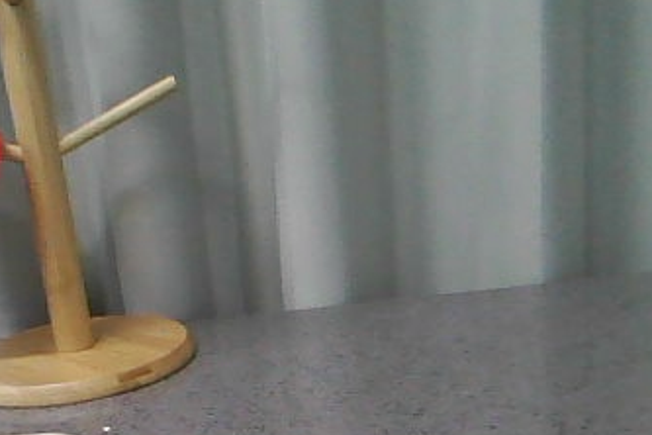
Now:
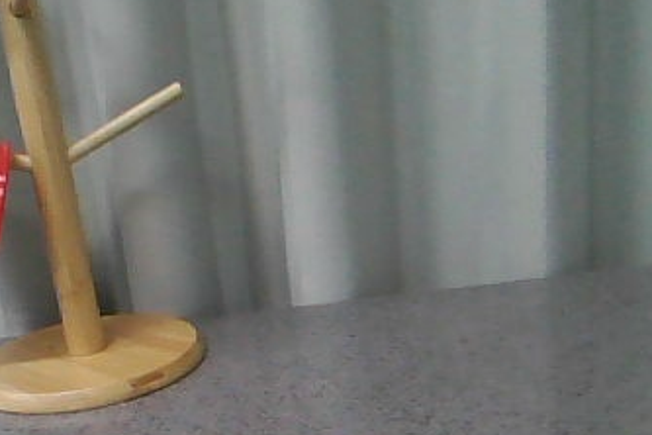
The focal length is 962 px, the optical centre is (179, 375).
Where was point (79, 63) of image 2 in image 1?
[73, 61]
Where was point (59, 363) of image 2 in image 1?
[45, 359]
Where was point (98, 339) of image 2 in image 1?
[86, 336]
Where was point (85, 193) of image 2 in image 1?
[77, 192]
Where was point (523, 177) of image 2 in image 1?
[520, 182]
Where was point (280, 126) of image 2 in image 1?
[275, 127]
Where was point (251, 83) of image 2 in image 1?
[246, 83]
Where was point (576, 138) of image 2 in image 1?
[573, 143]
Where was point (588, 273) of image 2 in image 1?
[585, 281]
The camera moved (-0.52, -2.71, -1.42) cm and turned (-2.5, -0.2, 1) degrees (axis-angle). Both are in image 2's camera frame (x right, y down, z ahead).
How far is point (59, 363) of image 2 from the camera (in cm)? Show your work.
Match in image 1: (45, 359)
Lens distortion: small
With the camera's turn undone = (45, 359) rotated by (2.5, 0.2, -1) degrees = (48, 319)
Parallax in y = 319 − 363 = -44 px
Pixels from centre = 319 − 375 = -56 px
Depth = (focal length × move down − pixels from centre × move ahead) ÷ parallax = (962 × (-2.71) − (-56) × (-1.42)) ÷ (-44) = (-2607.02 − 79.52) ÷ (-44) = -2686.54 ÷ (-44) = 61.1 cm
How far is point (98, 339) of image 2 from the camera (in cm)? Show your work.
Match in image 1: (86, 336)
Lens distortion: small
With the camera's turn undone = (86, 336) rotated by (2.5, 0.2, -1) degrees = (88, 295)
Parallax in y = 295 − 339 = -44 px
Pixels from centre = 295 − 375 = -80 px
Depth = (focal length × move down − pixels from centre × move ahead) ÷ parallax = (962 × (-2.71) − (-80) × (-1.42)) ÷ (-44) = (-2607.02 − 113.6) ÷ (-44) = -2720.62 ÷ (-44) = 61.8 cm
